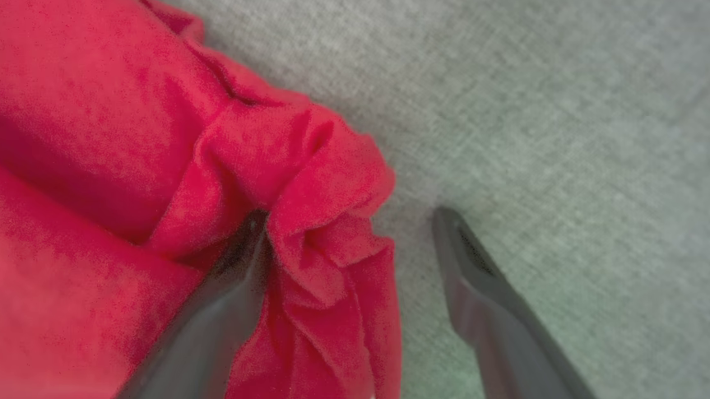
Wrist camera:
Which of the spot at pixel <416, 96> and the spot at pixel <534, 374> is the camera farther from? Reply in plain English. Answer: The spot at pixel <416, 96> is more distant.
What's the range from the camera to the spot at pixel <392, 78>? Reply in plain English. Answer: The camera is 9.9 cm from the spot at pixel <392, 78>.
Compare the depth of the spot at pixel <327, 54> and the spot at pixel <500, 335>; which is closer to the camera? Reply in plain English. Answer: The spot at pixel <500, 335>, I think.
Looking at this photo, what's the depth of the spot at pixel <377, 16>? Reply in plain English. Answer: 9.7 cm from the camera.
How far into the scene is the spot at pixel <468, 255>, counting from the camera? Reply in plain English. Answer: 8.7 cm from the camera.
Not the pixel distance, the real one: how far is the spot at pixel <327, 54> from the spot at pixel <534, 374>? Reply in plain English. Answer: It comes to 8.2 cm.
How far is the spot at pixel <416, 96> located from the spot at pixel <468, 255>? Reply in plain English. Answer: It's about 4.0 cm.
